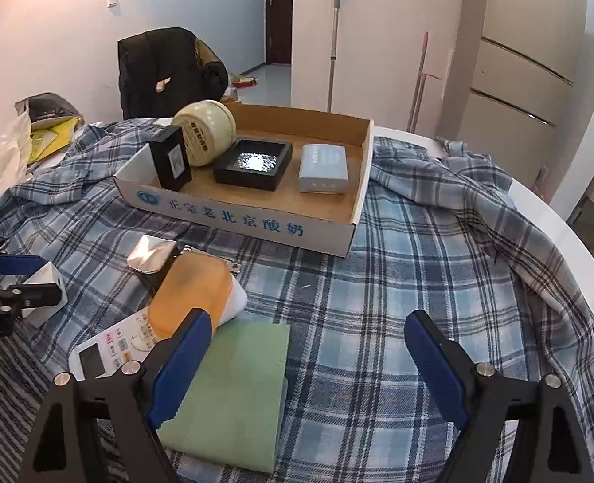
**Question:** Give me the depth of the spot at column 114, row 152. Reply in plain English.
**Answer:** Maybe 12.1 inches.

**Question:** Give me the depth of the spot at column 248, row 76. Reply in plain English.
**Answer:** Maybe 123.9 inches.

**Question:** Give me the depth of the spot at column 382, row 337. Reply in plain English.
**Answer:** Maybe 6.6 inches.

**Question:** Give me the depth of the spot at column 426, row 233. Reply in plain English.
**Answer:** Maybe 9.3 inches.

